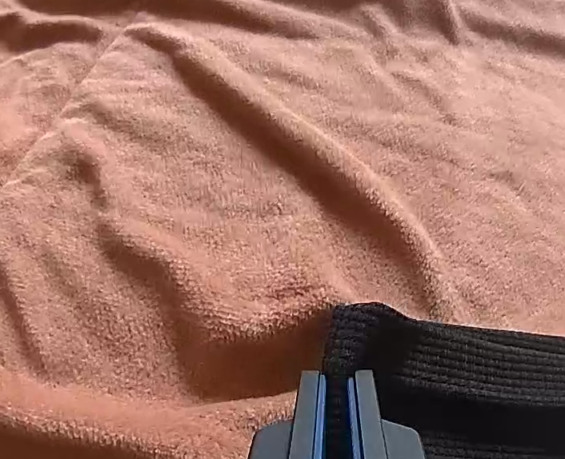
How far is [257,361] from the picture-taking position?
0.142 meters

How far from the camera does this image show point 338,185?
183 millimetres

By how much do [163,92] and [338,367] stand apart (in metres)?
0.157

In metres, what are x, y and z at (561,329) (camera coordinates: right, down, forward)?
(0.100, 0.035, 0.154)

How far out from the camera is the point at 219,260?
0.165 meters

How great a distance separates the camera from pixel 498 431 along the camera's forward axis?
0.424 feet

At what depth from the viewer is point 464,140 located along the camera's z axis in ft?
0.677

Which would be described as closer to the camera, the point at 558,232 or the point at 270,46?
the point at 558,232

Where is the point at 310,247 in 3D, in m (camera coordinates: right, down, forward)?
(0.009, 0.006, 0.168)

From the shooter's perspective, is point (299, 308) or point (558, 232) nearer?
point (299, 308)

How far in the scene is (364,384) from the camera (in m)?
0.108

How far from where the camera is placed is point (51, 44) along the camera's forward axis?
0.247m

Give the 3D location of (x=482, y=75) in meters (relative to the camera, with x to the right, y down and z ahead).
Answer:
(0.103, -0.083, 0.236)

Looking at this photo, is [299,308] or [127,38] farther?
[127,38]

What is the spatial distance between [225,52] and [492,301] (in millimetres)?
170

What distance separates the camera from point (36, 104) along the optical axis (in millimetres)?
218

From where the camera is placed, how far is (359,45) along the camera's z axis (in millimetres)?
243

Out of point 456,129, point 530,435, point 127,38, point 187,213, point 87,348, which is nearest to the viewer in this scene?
point 530,435

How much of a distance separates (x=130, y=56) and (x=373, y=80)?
124 millimetres

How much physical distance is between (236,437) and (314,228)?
0.261 ft

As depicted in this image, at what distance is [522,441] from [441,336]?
0.046 m

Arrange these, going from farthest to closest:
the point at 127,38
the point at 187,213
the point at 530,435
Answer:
the point at 127,38 → the point at 187,213 → the point at 530,435

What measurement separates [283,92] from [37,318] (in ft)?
0.458
